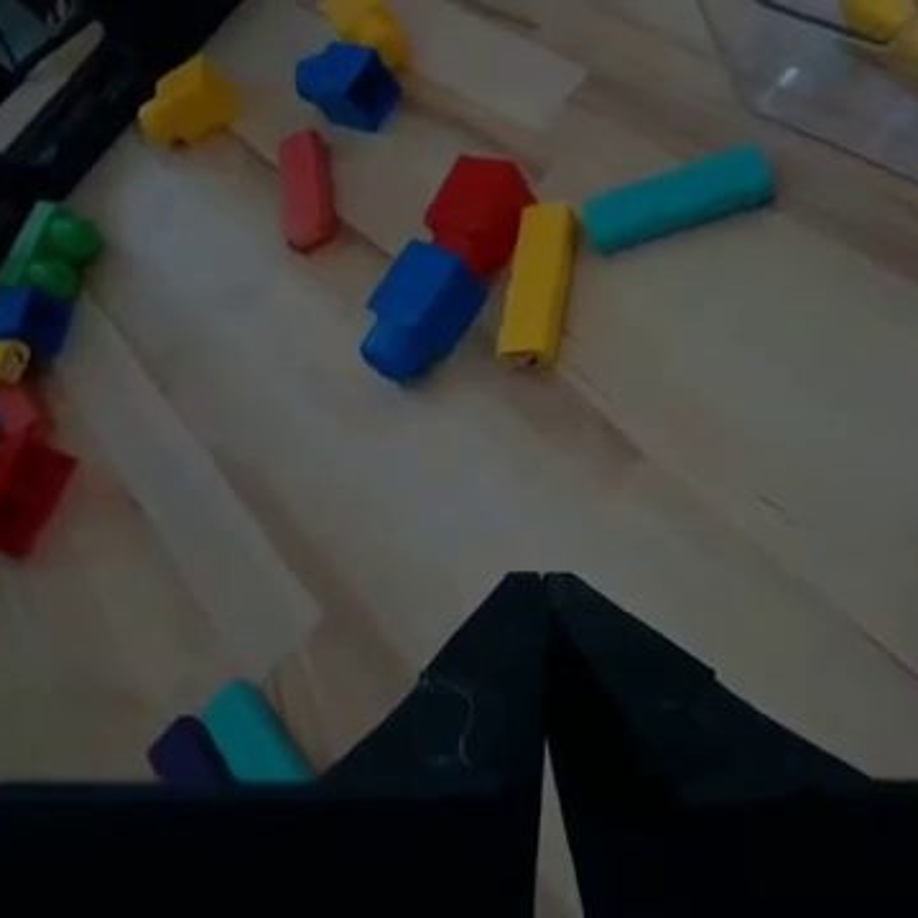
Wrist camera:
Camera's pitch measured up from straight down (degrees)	35°
